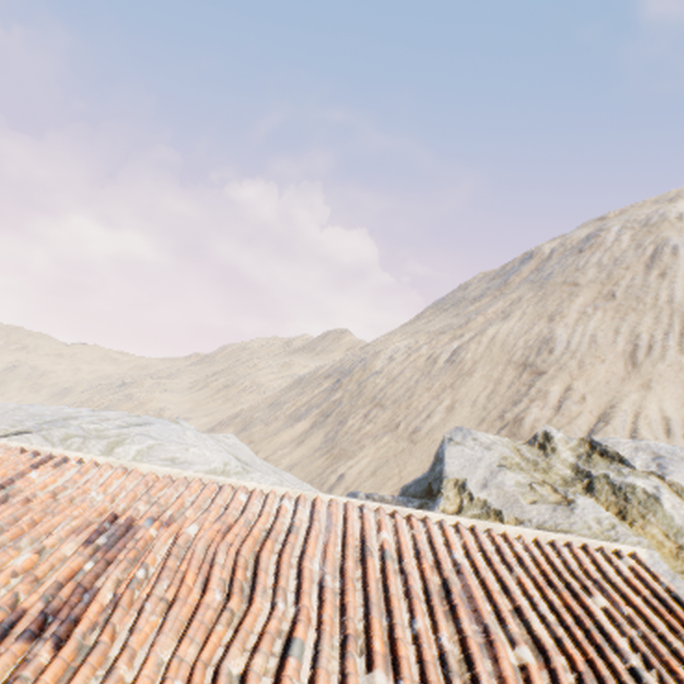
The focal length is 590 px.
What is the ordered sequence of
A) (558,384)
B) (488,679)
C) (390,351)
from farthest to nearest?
1. (390,351)
2. (558,384)
3. (488,679)

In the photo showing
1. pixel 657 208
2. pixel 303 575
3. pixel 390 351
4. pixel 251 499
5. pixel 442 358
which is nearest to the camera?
pixel 303 575

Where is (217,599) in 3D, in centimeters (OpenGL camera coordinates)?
(-99, -206, -447)

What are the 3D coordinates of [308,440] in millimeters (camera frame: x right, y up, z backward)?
(-3054, -8791, -50988)

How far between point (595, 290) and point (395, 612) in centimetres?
5755

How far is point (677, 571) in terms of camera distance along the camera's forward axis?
11967 mm

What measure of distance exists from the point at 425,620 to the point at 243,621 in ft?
5.05

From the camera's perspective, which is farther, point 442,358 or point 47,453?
point 442,358

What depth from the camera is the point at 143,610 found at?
411cm

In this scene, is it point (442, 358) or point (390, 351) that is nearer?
point (442, 358)

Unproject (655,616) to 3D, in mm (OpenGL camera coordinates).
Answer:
(2921, -2607, -5608)

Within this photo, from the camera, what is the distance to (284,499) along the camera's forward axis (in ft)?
22.1

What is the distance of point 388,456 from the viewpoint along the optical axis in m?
42.0

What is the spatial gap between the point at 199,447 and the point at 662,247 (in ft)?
175

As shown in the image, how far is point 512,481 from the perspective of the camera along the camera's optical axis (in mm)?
15107

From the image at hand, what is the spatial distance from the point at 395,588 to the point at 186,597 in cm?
186

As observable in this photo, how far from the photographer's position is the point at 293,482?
24.0 metres

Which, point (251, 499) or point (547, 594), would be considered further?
point (251, 499)

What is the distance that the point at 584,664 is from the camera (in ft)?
15.0

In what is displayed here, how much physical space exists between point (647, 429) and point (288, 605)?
35.4m

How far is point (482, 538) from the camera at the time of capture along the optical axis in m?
6.65

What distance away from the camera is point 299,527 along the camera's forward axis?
6.10m

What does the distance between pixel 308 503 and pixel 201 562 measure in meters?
2.02
